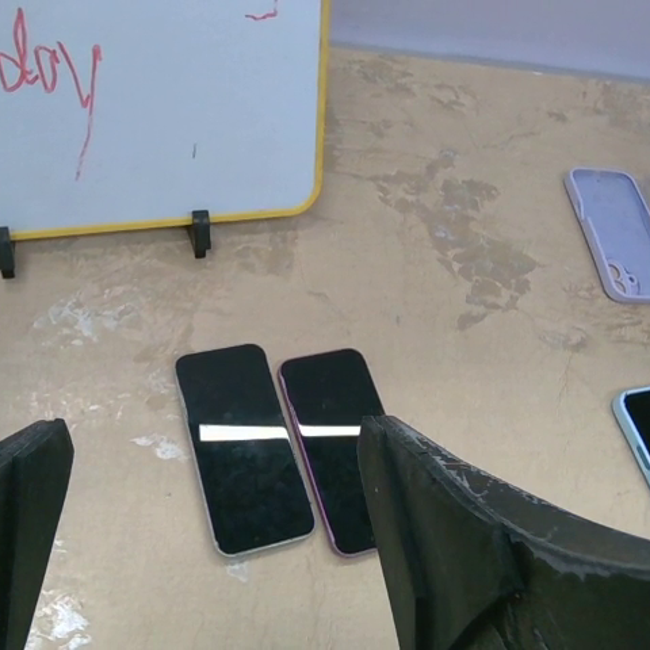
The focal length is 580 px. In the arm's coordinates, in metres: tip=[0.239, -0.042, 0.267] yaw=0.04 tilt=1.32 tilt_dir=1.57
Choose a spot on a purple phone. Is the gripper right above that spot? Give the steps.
Purple phone: at (325, 379)
Going straight down, the gripper lands at: (182, 554)
Offset right in the image ≈ 0.101 m
Offset up in the image ≈ 0.124 m
Image right, in the arm's axes = (cos(yaw), sin(yaw)) = (cos(0.04), sin(0.04)) = (0.999, 0.040)
Image up, in the arm's axes = (-sin(yaw), cos(yaw)) = (-0.040, 0.999)
Move = offset right × image right + offset up × image up = 0.101 × (0.999, 0.040) + 0.124 × (-0.040, 0.999) = (0.096, 0.128) m
Goal = tip + move = (0.239, -0.042) + (0.096, 0.128) = (0.335, 0.086) m
Distance to move = √(0.096² + 0.128²) = 0.160 m
Lined up (within 0.02 m)? 0.160 ≥ 0.02, so no
